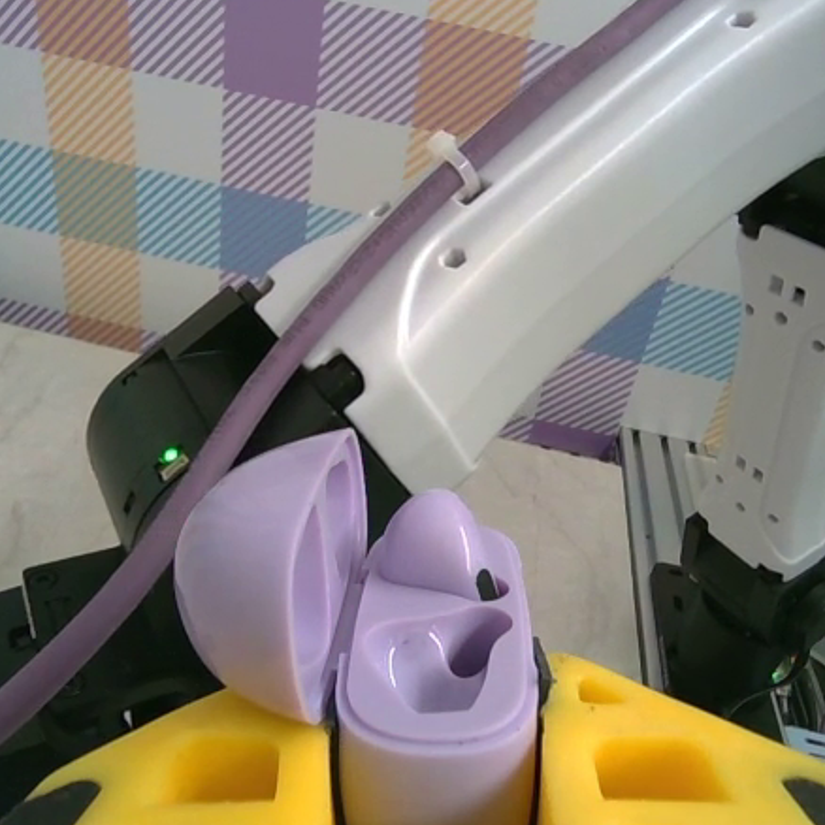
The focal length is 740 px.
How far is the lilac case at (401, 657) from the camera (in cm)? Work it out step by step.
True size ≈ 4.6 cm
Endpoints: (248, 463), (528, 818)
Apparent size = √((528 − 248)² + (818 − 463)²) = 452 px
Distance = focal length × true size / apparent size = 740 × 4.6 / 452 = 7.5 cm
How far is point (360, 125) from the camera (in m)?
0.67
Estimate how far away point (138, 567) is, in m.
0.15
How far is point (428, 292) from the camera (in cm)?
16.7
